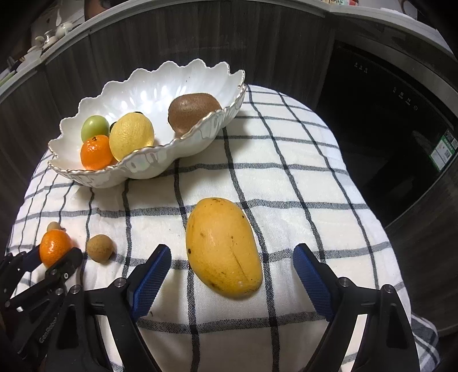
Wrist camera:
Scanning the photo from its left edge to its right, does the centre come after or before the white scalloped bowl @ column 148, row 92?
a: after b: before
a
Suppose the yellow mango @ column 223, row 257 leans over sideways onto the lemon @ column 132, row 132. Which side of the yellow mango @ column 223, row 257 should be propped, right or left, camera's view?
a: right b: left
b
If a banner gradually covered the image from the top down, which of the lemon @ column 132, row 132 or the yellow mango @ column 223, row 257 would be hidden first?
a: the yellow mango b: the lemon
b
Which of the lemon @ column 132, row 132 or the yellow mango @ column 223, row 257 would a right-to-left scan of the image pass over first?
a: the yellow mango b: the lemon
a
